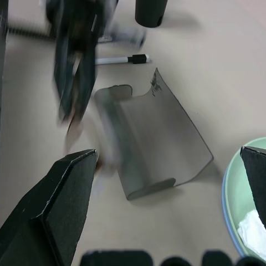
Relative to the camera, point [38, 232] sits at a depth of 6.0 centimetres.
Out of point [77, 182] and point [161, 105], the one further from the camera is point [161, 105].
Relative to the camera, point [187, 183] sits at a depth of 25.2 centimetres.
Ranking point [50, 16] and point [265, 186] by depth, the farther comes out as point [50, 16].
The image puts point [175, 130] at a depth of 29.5 centimetres.
